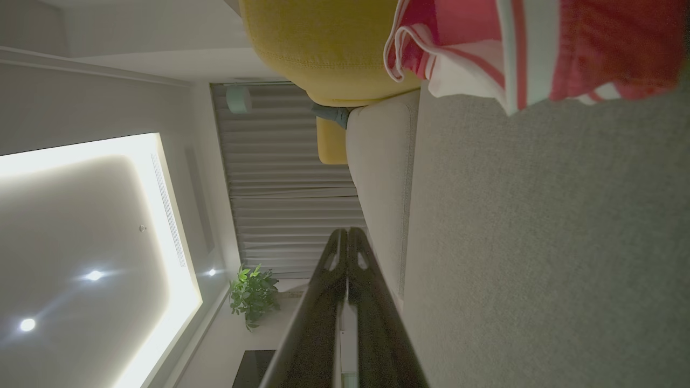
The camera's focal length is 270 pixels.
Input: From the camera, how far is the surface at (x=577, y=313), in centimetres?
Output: The camera is 13.1 centimetres from the surface at (x=577, y=313).
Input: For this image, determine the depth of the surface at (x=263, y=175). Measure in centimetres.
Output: Looks like 383.5 centimetres.
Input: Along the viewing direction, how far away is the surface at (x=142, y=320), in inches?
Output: Roughly 106.0 inches.
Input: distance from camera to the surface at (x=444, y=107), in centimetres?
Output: Around 27.1 centimetres.
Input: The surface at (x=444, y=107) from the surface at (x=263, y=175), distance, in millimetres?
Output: Straight line: 3819 millimetres.
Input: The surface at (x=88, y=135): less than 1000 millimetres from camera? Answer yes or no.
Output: no
